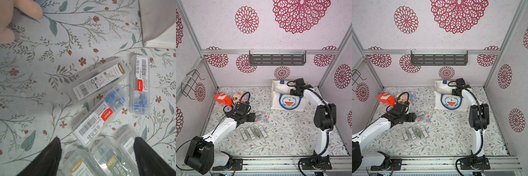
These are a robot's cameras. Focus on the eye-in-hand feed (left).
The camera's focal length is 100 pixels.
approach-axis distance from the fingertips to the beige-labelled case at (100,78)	13.1 cm
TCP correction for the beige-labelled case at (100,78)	left: 0.0 cm, up: 0.7 cm
